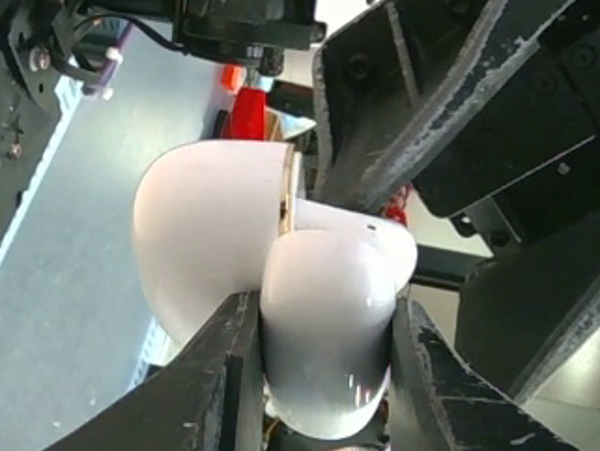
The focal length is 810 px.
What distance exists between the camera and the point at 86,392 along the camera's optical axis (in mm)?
688

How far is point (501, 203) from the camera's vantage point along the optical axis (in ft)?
0.755

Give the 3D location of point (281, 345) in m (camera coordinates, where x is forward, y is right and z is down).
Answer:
(0.129, -0.003, 0.019)

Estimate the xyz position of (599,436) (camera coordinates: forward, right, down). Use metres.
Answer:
(4.336, 1.622, 1.144)

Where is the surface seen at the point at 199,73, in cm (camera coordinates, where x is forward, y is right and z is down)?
(84.8, -10.5, -15.9)

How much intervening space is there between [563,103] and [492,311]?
0.197 ft

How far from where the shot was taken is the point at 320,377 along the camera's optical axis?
130 millimetres

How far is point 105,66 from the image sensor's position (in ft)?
1.884

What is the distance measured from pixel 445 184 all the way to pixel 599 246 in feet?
0.166

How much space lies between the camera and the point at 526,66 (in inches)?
8.17

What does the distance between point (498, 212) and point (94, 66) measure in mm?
379

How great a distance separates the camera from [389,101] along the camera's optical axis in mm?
186

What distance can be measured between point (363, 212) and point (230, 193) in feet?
0.084

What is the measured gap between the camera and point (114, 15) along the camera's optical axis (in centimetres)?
51.6

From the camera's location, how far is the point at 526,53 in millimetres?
173

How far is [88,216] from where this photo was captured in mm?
612

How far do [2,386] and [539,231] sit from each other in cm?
39.8

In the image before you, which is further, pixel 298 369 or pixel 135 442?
pixel 298 369

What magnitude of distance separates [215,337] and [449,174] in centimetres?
11.9
